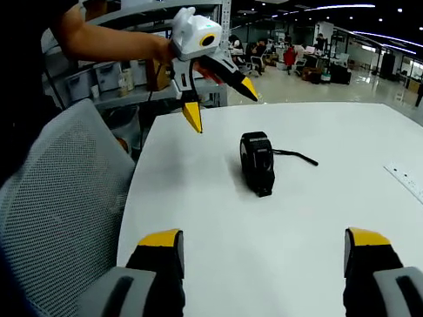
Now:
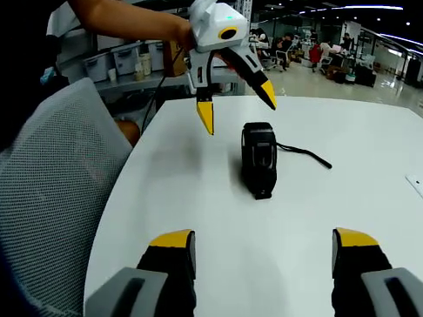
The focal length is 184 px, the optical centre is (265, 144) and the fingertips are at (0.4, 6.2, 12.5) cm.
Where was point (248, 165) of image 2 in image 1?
[249, 169]
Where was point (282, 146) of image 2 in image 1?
[274, 151]
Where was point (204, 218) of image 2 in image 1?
[210, 221]
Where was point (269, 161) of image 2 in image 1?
[268, 164]
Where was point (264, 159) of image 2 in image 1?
[264, 163]
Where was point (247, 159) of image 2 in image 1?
[248, 164]
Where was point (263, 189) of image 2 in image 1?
[265, 187]
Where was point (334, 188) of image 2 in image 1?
[322, 182]
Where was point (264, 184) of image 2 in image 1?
[264, 183]
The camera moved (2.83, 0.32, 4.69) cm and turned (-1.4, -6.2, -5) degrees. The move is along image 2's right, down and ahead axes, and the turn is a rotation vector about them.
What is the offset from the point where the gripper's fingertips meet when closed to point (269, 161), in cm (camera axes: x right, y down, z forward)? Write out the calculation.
Same point in image 1: (268, 164)
Lens distortion: small
Corrected for the turn = (268, 164) rotated by (1.4, 6.2, 5) degrees = (286, 161)
Shift in x = 286 - 269 = 17 px
Pixels from centre = 286 - 265 = 21 px
Depth = (focal length · move right - pixels from centre · move ahead) / shift = (184 · 2.83 - 21 · 4.69) / 17 = (520.72 - 98.49) / 17 = 422.23 / 17 = 24.8 cm
Right of the camera = (x - centre x) · depth / focal length = (269 - 265) · 24.8 / 184 = 0.5 cm
Down from the camera = (y - centre y) · depth / focal length = (161 - 144) · 24.8 / 184 = 2.3 cm
Offset = (right, down, depth) - fingertips = (0.5, 2.3, 24.8) - (0.4, 6.2, 12.5) = (0.1, -3.9, 12.3) cm
Between the fingers? no
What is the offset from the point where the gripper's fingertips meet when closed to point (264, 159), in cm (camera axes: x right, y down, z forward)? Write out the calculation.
Same point in image 1: (264, 163)
Lens distortion: small
Corrected for the turn = (264, 163) rotated by (1.4, 6.2, 5) degrees = (282, 159)
Shift in x = 282 - 264 = 18 px
Pixels from centre = 282 - 265 = 17 px
Depth = (focal length · move right - pixels from centre · move ahead) / shift = (184 · 2.83 - 17 · 4.69) / 18 = (520.72 - 79.73) / 18 = 440.99 / 18 = 24.5 cm
Right of the camera = (x - centre x) · depth / focal length = (264 - 265) · 24.5 / 184 = -0.1 cm
Down from the camera = (y - centre y) · depth / focal length = (159 - 144) · 24.5 / 184 = 2.0 cm
Offset = (right, down, depth) - fingertips = (-0.1, 2.0, 24.5) - (0.4, 6.2, 12.5) = (-0.5, -4.2, 12.0) cm
Between the fingers? no
